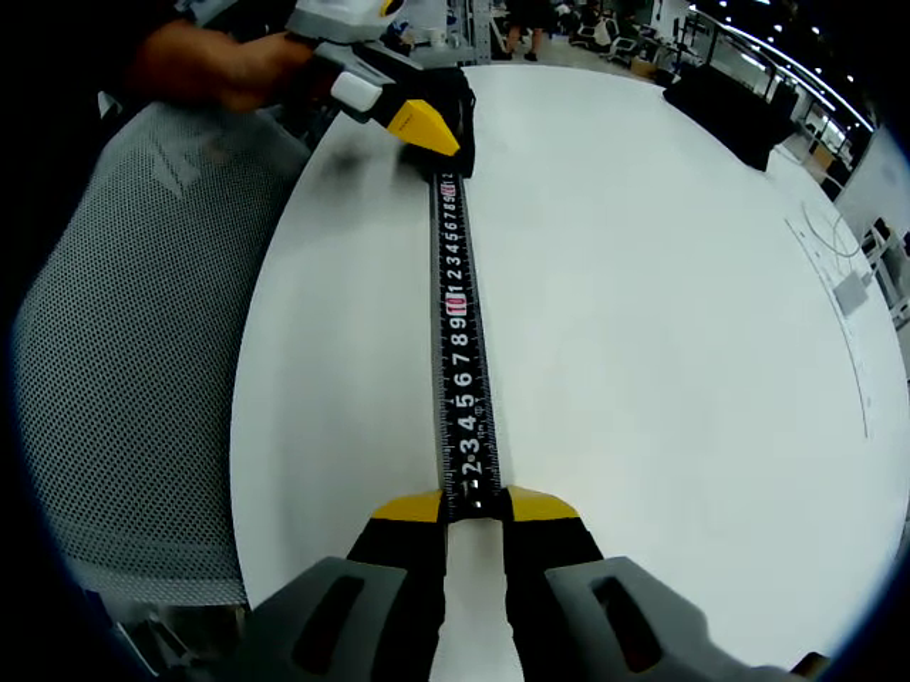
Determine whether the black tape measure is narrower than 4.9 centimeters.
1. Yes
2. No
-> 1
